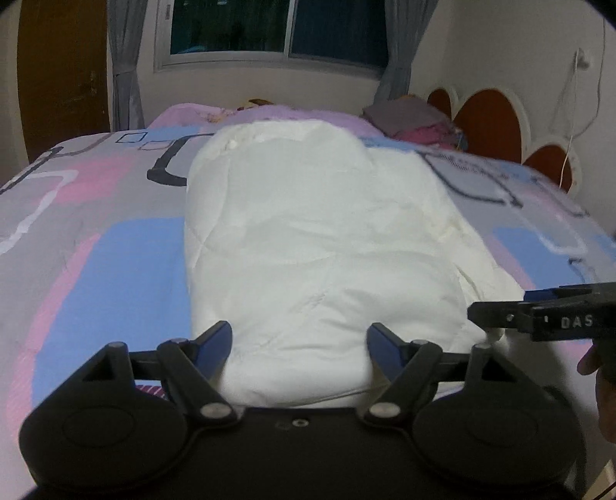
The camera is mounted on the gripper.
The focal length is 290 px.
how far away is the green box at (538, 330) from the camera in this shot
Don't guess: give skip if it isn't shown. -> skip
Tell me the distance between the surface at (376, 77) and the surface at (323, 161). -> About 2033 millimetres
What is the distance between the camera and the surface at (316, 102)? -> About 1770 millimetres
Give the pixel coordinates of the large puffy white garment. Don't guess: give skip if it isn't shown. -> (316, 246)
